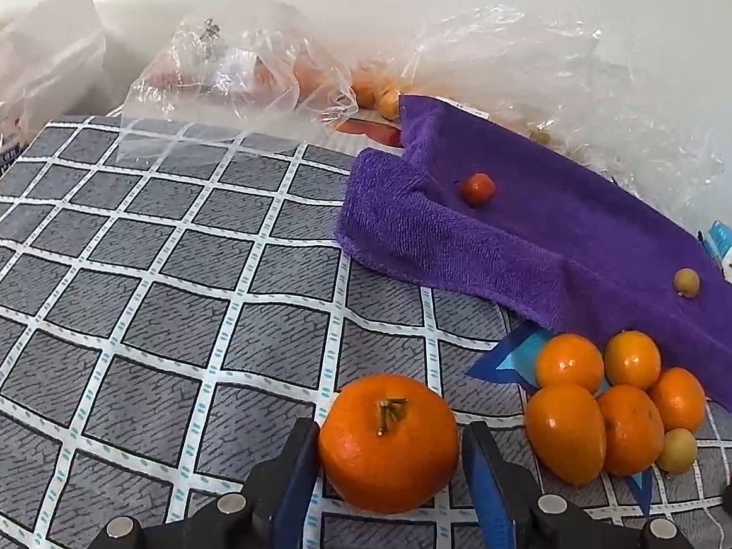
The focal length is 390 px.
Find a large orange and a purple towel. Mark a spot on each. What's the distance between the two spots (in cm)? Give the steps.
Large orange: pixel (389, 433), depth: about 10.1 cm
Purple towel: pixel (574, 245), depth: about 26.4 cm
Offset in the image plane: about 16.6 cm
Depth offset = 26.4 - 10.1 = 16.3 cm
Distance = sqrt(offset in the image plane^2 + depth offset^2) = sqrt(16.6^2 + 16.3^2) = 23.3 cm
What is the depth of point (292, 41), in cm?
25.8
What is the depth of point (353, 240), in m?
0.18
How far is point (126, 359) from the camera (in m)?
0.12
